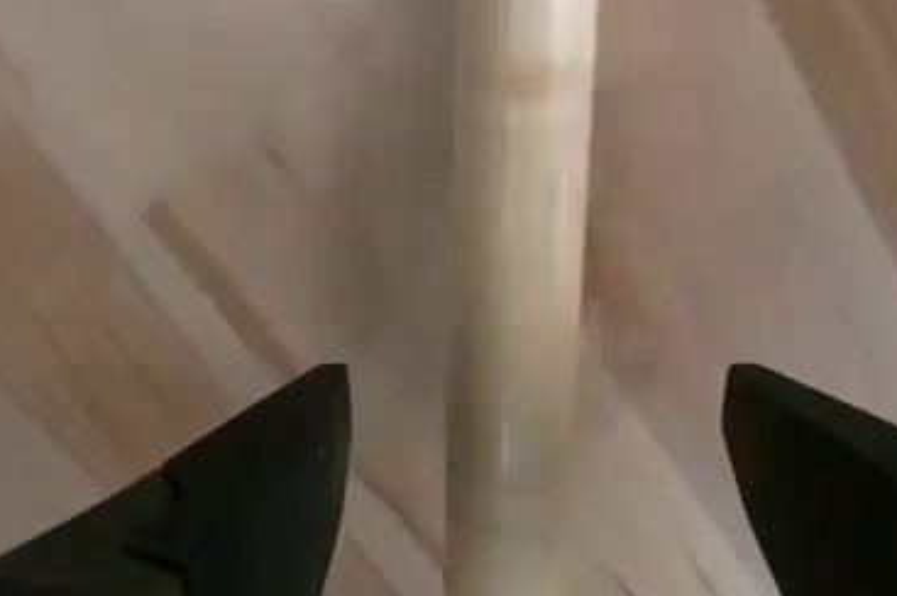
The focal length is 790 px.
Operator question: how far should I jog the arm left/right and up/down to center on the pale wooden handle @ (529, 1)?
0.4 centimeters to the left, then 5.1 centimeters up
